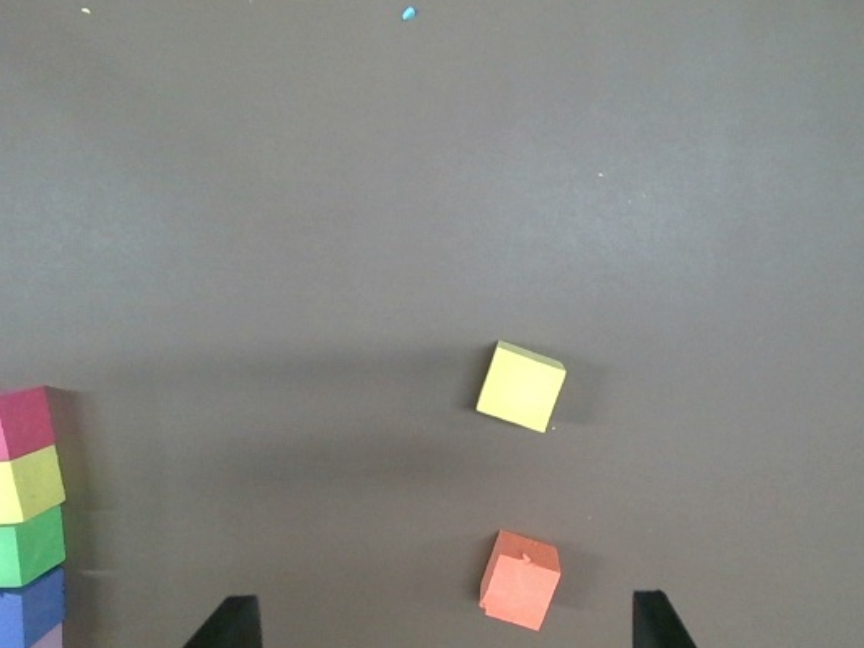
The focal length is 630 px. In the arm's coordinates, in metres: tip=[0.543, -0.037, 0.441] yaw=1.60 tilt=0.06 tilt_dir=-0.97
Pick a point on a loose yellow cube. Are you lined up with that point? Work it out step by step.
Loose yellow cube: at (520, 386)
Going straight down, the gripper lands at: (495, 375)
Gap right in the image ≈ 0.021 m
Gap up in the image ≈ -0.010 m
Image right, in the arm's axes = (cos(yaw), sin(yaw)) = (cos(1.60), sin(1.60)) = (-0.029, 1.000)
Image up, in the arm's axes = (-sin(yaw), cos(yaw)) = (-1.000, -0.029)
Move = gap right · image right + gap up · image up = 0.021 · (-0.029, 1.000) + (-0.010) · (-1.000, -0.029) = (0.009, 0.021) m
Target = tip + move = (0.543, -0.037) + (0.009, 0.021) = (0.552, -0.016) m
Length of the move = √(0.009² + 0.021²) = 0.023 m
Lined up (within 0.02 m)? 0.023 ≥ 0.02, so no
